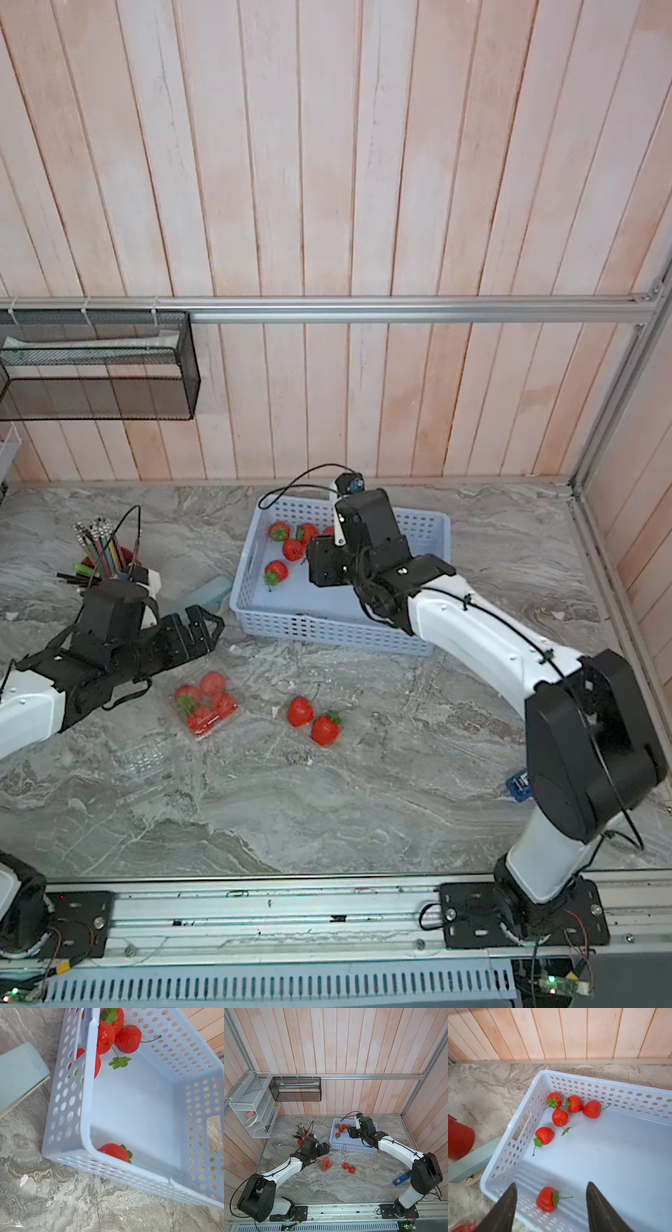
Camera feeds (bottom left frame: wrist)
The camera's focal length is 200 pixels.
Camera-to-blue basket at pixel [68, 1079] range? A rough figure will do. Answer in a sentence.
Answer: The range from the camera to the blue basket at pixel [68, 1079] is 21 cm.
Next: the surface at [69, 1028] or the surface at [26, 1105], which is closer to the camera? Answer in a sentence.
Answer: When the surface at [69, 1028] and the surface at [26, 1105] are compared by distance to the camera, the closer is the surface at [26, 1105].
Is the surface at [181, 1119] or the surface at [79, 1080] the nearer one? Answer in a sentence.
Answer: Between the surface at [79, 1080] and the surface at [181, 1119], the nearer to the camera turns out to be the surface at [79, 1080].
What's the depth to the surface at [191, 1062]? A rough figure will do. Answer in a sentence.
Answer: The distance between the lens and the surface at [191, 1062] is 44 cm.
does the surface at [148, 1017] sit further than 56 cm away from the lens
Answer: no
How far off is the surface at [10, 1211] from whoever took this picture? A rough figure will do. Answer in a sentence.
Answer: The scene depth at the surface at [10, 1211] is 17 cm.
